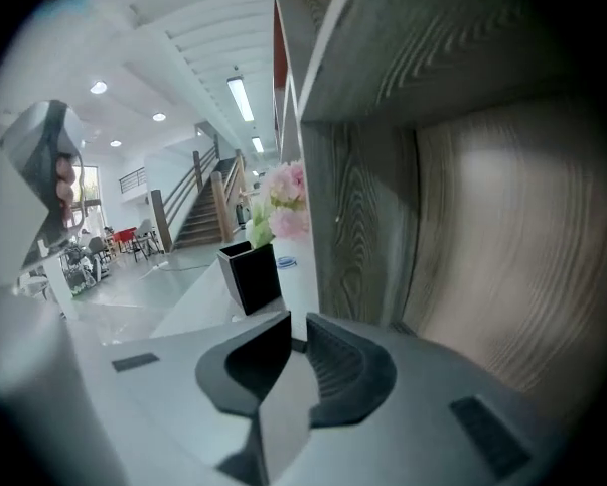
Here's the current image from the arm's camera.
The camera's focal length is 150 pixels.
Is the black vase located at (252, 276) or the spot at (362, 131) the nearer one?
the spot at (362, 131)
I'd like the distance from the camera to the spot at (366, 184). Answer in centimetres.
13.5 centimetres
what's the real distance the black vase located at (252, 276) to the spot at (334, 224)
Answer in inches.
7.5 inches
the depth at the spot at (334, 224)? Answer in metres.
0.145 metres
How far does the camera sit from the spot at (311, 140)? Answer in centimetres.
11.6 centimetres
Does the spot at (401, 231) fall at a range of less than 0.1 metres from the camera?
no
